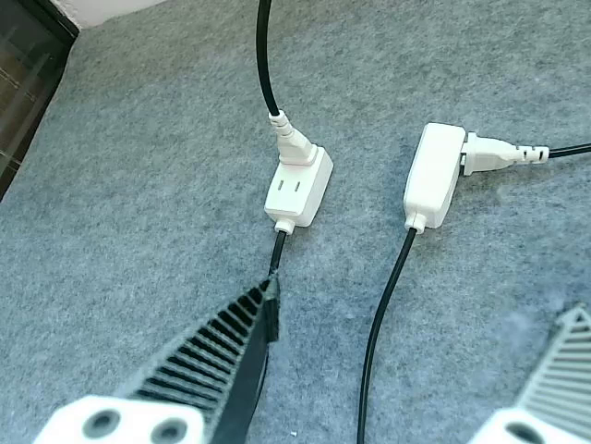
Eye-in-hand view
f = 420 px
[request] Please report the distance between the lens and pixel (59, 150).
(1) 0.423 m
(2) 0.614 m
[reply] 1
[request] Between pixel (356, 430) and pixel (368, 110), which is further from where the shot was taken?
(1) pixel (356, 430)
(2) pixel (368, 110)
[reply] 2
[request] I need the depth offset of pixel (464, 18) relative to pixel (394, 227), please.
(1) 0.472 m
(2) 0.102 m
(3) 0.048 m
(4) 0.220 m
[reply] 3
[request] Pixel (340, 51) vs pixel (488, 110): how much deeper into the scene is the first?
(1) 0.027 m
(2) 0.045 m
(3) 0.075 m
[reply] 3
